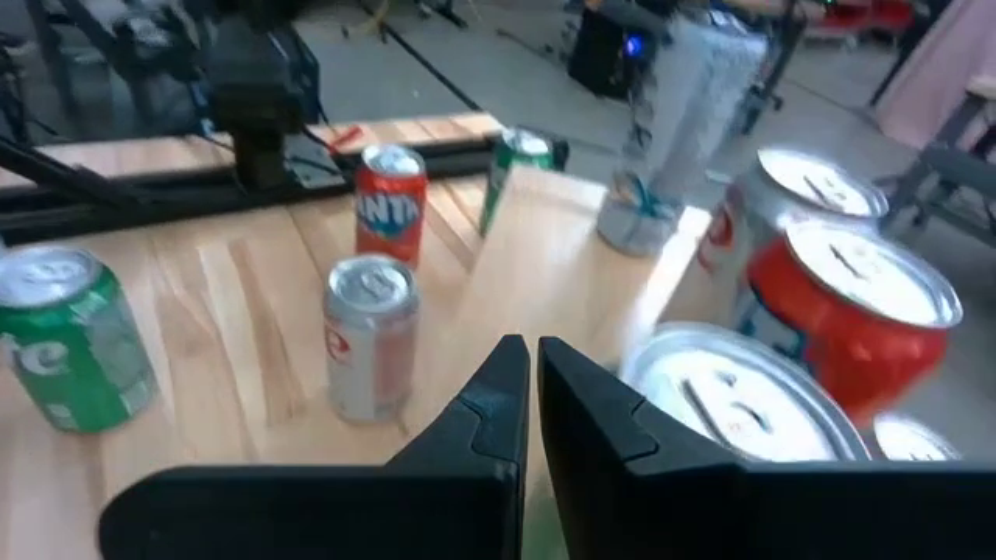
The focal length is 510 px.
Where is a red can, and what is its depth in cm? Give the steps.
Pixel: (392, 179)
Edge pixels: (357, 201), (423, 209)
Apparent size = sqrt((423 - 357)^2 + (209 - 201)^2) = 66 px
True size ≈ 6.0 cm
Distance from the camera = focal length * true size / apparent size = 510 * 6.0 / 66 = 46.4 cm
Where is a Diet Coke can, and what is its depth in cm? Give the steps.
Pixel: (371, 290)
Edge pixels: (326, 337), (414, 337)
Apparent size = 414 - 326 = 88 px
True size ≈ 5.8 cm
Distance from the camera = focal length * true size / apparent size = 510 * 5.8 / 88 = 33.6 cm
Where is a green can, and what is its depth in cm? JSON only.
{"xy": [78, 357], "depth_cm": 29.6}
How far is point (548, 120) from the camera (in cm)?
304.8
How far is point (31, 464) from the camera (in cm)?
32.2
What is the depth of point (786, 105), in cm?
404.4
